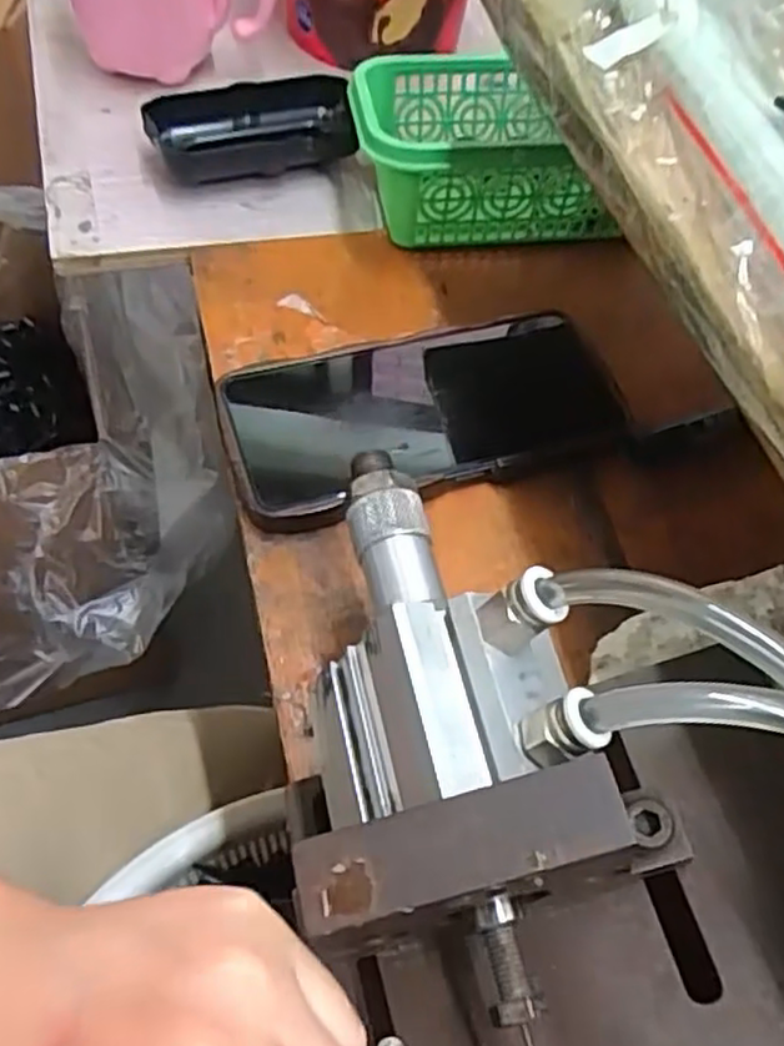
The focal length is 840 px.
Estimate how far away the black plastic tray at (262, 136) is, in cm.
44.0
